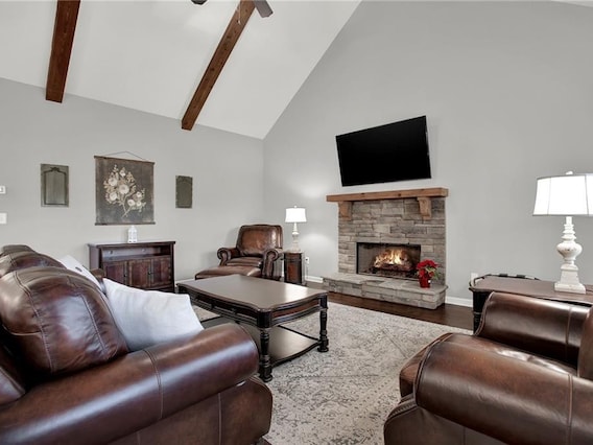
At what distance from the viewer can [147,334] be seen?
49.2 inches

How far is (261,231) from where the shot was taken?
5473mm

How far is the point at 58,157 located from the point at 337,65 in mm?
4229

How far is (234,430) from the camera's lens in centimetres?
131

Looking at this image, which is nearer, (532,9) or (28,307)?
(28,307)

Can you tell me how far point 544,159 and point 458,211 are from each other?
103 centimetres

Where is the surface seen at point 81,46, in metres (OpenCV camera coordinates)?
(-2.58, -2.12, 3.95)

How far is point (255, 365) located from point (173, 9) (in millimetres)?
4429

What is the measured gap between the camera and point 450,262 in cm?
415

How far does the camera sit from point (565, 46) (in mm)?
3302

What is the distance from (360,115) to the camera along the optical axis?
497 cm

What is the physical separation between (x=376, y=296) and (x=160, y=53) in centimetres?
439

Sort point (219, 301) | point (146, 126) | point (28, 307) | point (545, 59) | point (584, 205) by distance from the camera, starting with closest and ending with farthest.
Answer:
point (28, 307) < point (584, 205) < point (219, 301) < point (545, 59) < point (146, 126)

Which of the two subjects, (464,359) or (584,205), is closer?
(464,359)

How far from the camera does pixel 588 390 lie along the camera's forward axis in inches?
32.8

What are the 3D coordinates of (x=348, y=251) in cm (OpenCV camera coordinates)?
(82, 45, 513)

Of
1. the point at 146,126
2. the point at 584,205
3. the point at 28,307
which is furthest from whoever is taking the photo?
the point at 146,126

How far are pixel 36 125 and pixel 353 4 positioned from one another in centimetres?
467

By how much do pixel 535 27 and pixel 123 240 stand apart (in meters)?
5.77

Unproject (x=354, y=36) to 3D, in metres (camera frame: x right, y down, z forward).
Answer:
(0.90, -2.87, 5.00)

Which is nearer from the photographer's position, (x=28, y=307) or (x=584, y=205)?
(x=28, y=307)

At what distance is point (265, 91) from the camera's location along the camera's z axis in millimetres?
5648

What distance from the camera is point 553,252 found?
341 cm
